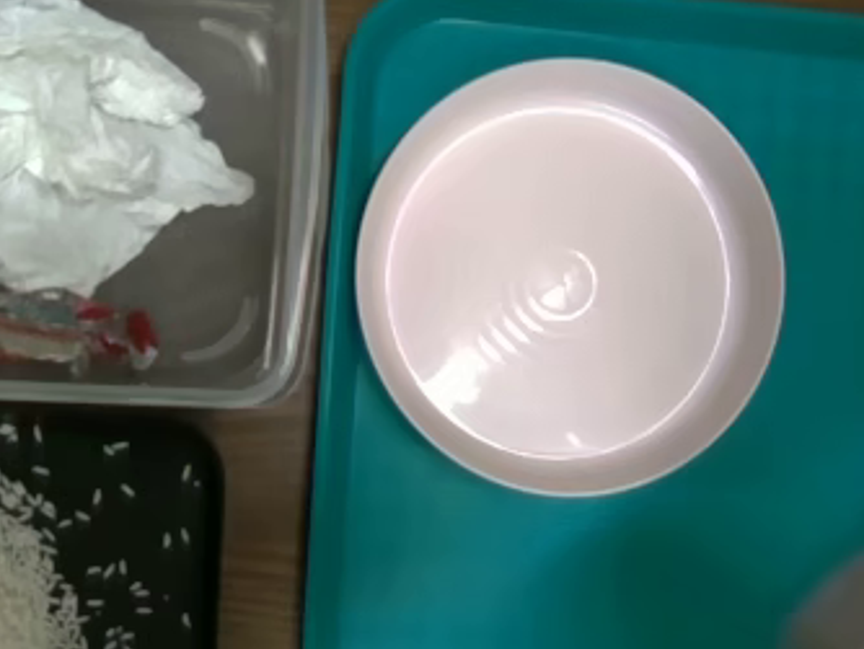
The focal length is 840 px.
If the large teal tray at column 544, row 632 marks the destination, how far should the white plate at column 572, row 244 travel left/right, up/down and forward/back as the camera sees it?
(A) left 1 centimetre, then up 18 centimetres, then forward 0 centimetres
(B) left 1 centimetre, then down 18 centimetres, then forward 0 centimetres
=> B
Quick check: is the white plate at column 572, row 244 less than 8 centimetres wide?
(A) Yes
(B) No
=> B
